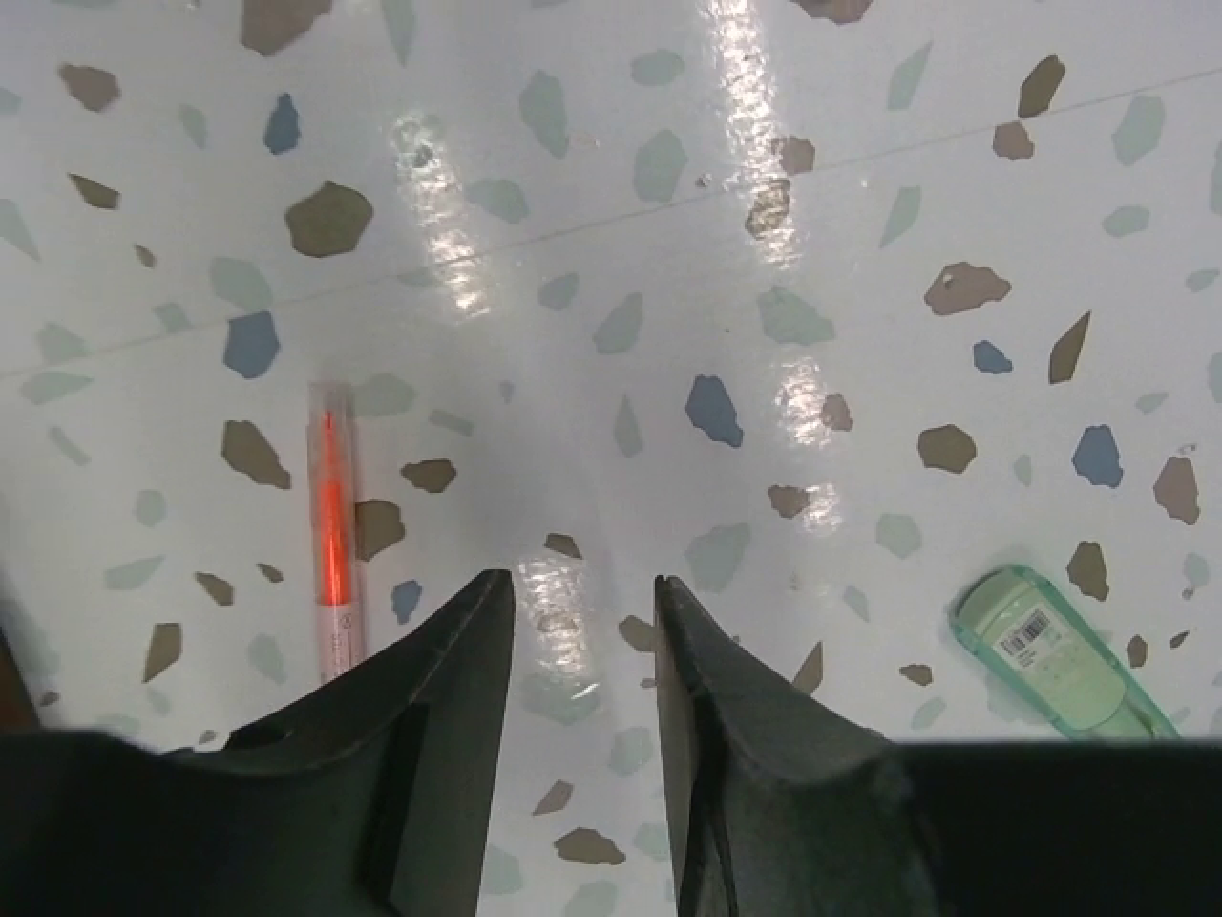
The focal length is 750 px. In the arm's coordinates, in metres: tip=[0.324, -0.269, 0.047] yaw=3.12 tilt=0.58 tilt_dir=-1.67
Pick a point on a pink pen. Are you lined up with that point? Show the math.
Pink pen: at (340, 621)
Where the gripper would land: (580, 523)
Gap right in the picture ~ -0.059 m
Gap up in the picture ~ -0.025 m
Picture right, in the arm's axes = (cos(yaw), sin(yaw)) = (cos(3.12), sin(3.12)) = (-1.000, 0.022)
Picture up, in the arm's axes = (-sin(yaw), cos(yaw)) = (-0.022, -1.000)
Move = gap right * picture right + gap up * picture up = -0.059 * (-1.000, 0.022) + (-0.025) * (-0.022, -1.000) = (0.060, 0.024) m
New position = tip + move = (0.324, -0.269) + (0.060, 0.024) = (0.384, -0.245) m
Distance to move = sqrt(0.060**2 + 0.024**2) = 0.065 m
Lined up (within 0.02 m)? 0.065 >= 0.02, so no
